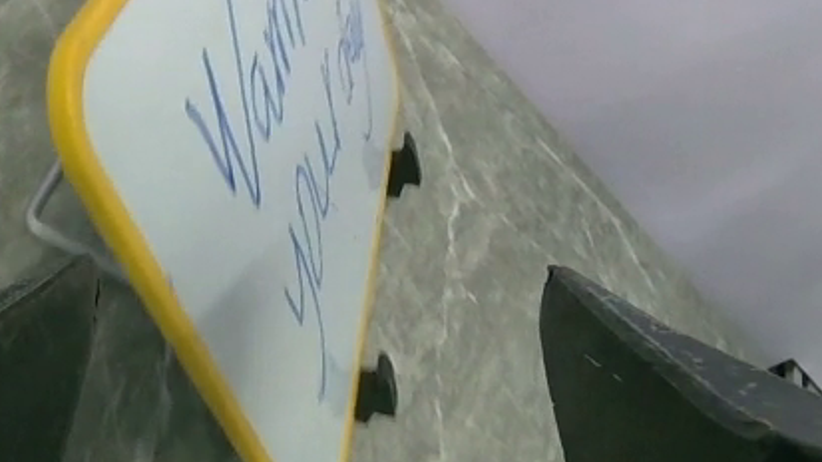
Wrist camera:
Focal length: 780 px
I need to center on the whiteboard at (221,84). Shift left or right?
Left.

How far must the end effector move forward until its tips are level with the whiteboard at (221,84)? I need it in cm. No need to be exact.
8 centimeters.

